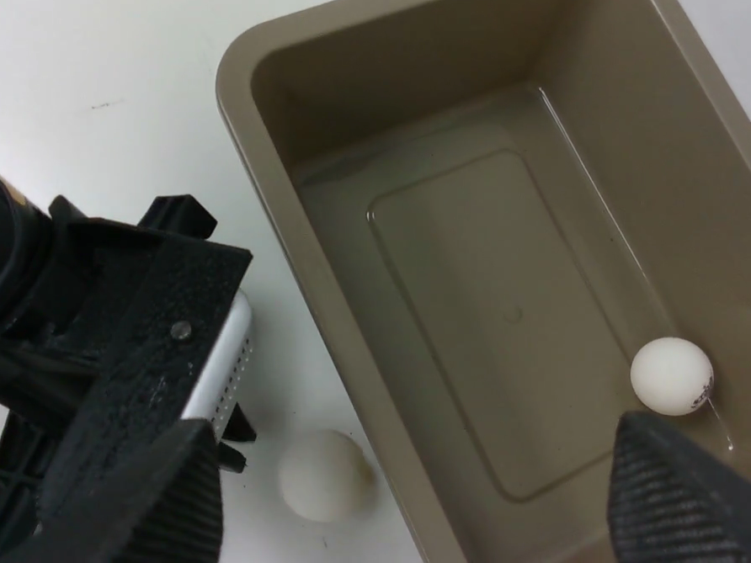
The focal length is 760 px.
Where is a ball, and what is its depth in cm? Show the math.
Location: (669, 366)
Edge pixels: (631, 376), (713, 376)
Apparent size = 713 - 631 = 82 px
Physical size ≈ 4.1 cm
Distance from the camera = focal length * physical size / apparent size = 760 * 4.1 / 82 = 38.0 cm
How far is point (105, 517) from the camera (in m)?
0.086
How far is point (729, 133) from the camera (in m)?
0.354
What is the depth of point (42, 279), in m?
0.228
